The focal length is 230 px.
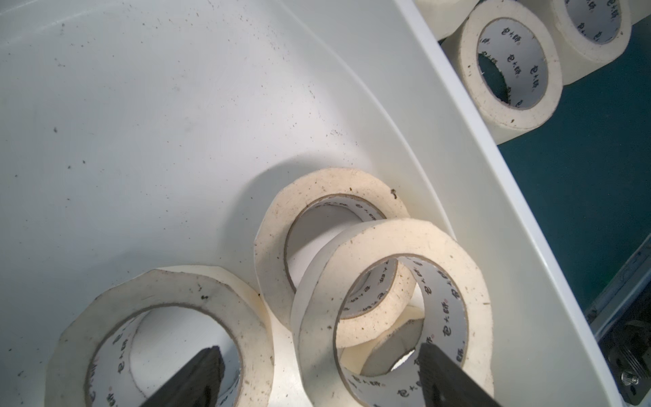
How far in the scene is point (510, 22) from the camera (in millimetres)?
213

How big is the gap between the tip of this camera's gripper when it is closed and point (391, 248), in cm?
5.7

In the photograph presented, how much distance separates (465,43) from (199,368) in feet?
0.912

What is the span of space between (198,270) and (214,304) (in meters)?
0.024

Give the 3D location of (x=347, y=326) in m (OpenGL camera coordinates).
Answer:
(0.017, -0.071, -0.152)

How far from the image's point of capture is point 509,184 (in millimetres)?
122

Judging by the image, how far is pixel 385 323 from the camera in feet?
0.516

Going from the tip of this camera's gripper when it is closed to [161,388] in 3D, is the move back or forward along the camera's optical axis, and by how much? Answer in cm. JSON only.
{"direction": "back", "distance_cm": 2.7}

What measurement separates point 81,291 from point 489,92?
341mm

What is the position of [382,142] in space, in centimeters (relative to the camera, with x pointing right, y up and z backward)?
(4.6, 4.9, -17.1)

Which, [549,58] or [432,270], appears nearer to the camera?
[432,270]

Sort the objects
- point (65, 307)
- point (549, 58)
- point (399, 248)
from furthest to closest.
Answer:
point (549, 58), point (65, 307), point (399, 248)

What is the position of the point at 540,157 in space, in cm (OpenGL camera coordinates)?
(23.8, 5.7, -24.8)

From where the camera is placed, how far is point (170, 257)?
161 millimetres

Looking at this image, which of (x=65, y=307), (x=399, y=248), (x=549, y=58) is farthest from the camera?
(x=549, y=58)

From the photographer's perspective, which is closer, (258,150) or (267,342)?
(267,342)

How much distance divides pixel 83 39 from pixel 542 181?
1.372 ft

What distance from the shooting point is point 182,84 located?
6.59 inches

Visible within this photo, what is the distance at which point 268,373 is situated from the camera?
137 mm

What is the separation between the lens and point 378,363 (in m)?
0.155

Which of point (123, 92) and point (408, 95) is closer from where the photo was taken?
point (408, 95)

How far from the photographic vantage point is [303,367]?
0.359 feet

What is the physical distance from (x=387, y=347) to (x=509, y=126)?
0.678 feet

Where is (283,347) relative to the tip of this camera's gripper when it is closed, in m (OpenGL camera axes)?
(-0.030, -0.046, -0.079)

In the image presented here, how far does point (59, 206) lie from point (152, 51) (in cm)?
11.6

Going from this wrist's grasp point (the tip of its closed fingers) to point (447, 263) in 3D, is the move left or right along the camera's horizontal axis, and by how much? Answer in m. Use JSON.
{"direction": "right", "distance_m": 0.071}

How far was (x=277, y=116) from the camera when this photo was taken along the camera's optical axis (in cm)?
18.2
